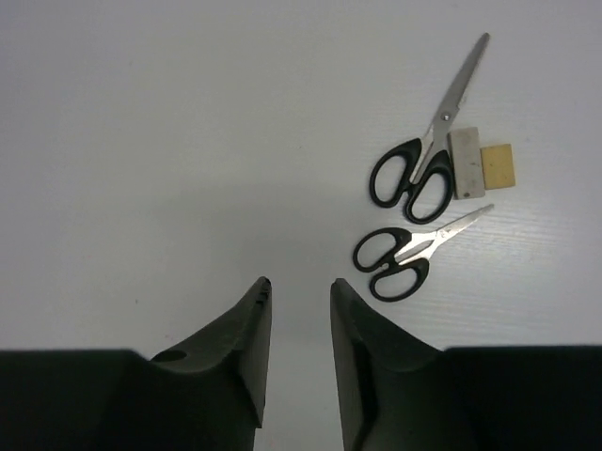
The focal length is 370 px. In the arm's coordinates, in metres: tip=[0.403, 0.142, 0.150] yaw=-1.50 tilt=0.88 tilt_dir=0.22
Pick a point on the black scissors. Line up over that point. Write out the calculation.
Black scissors: pixel (425, 154)
Where the gripper would land: (339, 260)
Gap right in the picture ≈ 0.070 m
Gap up in the picture ≈ 0.084 m
Picture right, in the arm's axes = (cos(yaw), sin(yaw)) = (cos(-1.50), sin(-1.50)) = (0.071, -0.997)
Picture up, in the arm's axes = (-sin(yaw), cos(yaw)) = (0.997, 0.071)
Move = gap right × picture right + gap up × picture up = 0.070 × (0.071, -0.997) + 0.084 × (0.997, 0.071) = (0.089, -0.064) m
Target = tip + move = (0.403, 0.142) + (0.089, -0.064) = (0.492, 0.078) m
Distance to move = √(0.089² + (-0.064)²) = 0.110 m
Lined up before the move (within 0.02 m)? 0.110 ≥ 0.02, so no
